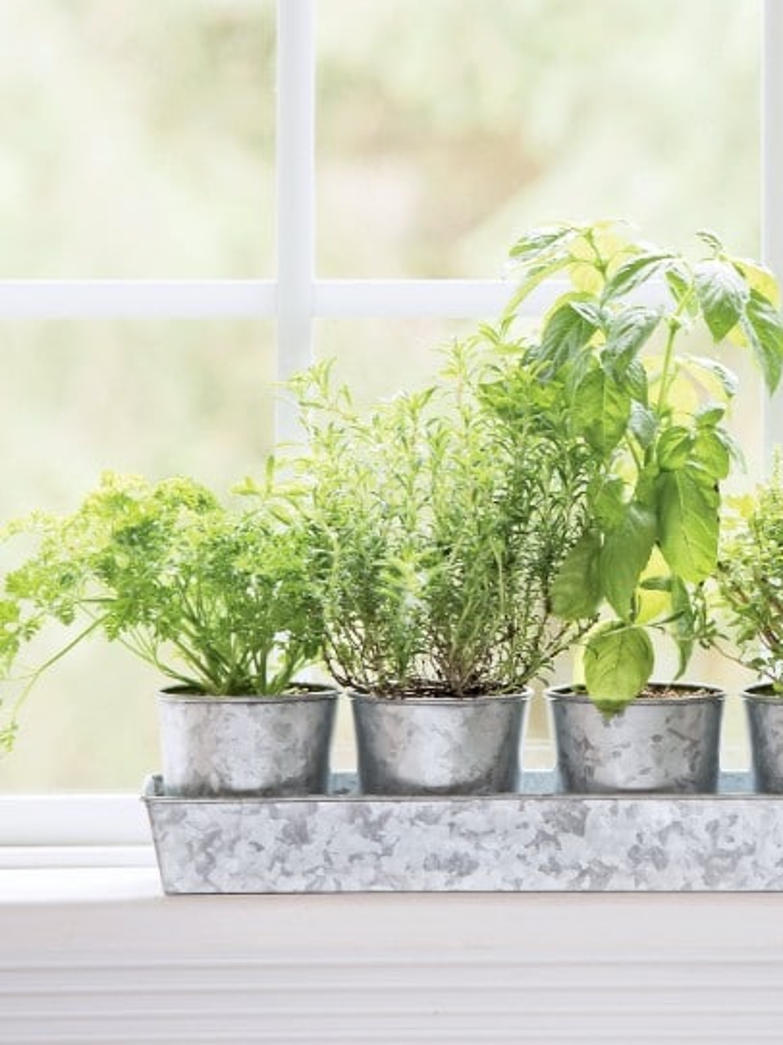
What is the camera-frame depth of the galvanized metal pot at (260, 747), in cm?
234.0
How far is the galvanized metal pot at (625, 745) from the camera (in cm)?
235.3
